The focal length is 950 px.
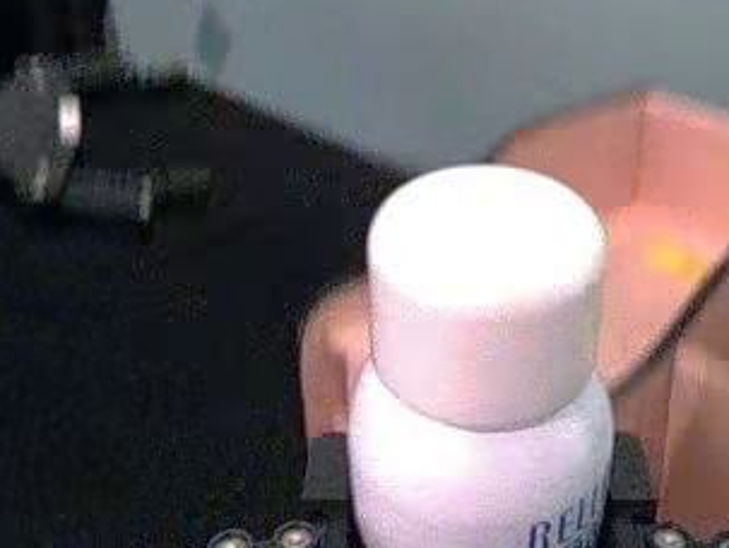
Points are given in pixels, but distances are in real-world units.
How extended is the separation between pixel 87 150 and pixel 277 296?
29.5 cm

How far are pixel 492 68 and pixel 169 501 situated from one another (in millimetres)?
335

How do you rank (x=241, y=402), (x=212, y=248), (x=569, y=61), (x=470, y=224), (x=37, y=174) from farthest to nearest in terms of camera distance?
(x=212, y=248)
(x=569, y=61)
(x=241, y=402)
(x=37, y=174)
(x=470, y=224)

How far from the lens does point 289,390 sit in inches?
18.45

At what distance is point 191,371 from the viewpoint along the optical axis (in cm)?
48.8

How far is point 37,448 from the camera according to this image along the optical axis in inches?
17.41

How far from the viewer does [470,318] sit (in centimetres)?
11.8

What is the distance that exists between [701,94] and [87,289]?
0.361 m

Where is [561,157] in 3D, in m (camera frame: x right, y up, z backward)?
(0.083, 0.049, -0.393)

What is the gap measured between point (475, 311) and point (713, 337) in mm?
209

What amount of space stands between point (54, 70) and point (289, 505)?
8.69 inches

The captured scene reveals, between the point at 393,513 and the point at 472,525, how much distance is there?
1.2cm

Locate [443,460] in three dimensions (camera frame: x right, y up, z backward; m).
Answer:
(0.011, -0.025, -0.130)

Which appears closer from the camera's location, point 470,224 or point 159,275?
point 470,224

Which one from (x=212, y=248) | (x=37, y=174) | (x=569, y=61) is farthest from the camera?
(x=212, y=248)

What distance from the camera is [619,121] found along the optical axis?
40.5 centimetres

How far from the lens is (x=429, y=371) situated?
0.125m

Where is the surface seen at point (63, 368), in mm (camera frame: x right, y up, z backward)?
(-150, -46, -494)

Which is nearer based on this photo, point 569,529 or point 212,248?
point 569,529

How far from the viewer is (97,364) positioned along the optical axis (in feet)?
1.630

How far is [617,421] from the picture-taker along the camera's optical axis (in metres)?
0.285

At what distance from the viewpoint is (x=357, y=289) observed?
1.164 feet

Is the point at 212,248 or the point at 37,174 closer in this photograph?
the point at 37,174
